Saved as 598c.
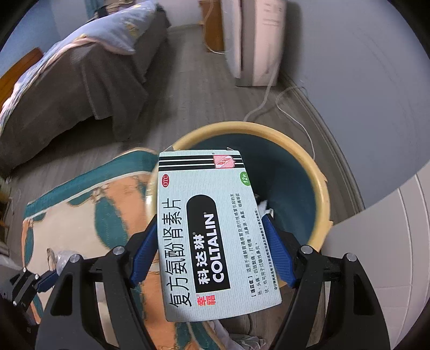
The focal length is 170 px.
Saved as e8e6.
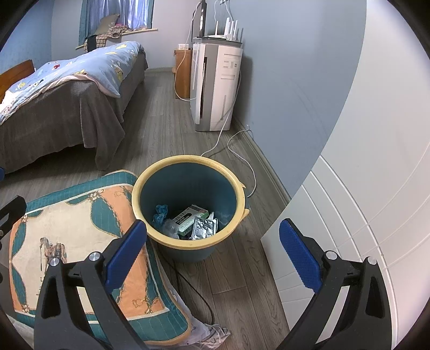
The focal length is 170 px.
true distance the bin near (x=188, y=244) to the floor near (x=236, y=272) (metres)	0.305
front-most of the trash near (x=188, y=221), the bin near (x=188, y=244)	bin
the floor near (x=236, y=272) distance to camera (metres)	0.481
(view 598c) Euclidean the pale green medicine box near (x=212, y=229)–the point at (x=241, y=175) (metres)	0.048
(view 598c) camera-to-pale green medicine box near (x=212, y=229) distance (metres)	0.099
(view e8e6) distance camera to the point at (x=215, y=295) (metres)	0.417
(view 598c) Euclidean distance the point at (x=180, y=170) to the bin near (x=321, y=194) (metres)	0.198
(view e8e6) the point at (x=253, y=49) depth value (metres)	0.697
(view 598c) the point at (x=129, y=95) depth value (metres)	0.595
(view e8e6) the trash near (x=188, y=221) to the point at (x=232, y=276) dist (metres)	0.237
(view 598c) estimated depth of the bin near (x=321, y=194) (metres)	0.200
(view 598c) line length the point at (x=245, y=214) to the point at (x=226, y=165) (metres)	0.043
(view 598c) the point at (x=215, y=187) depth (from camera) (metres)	0.117
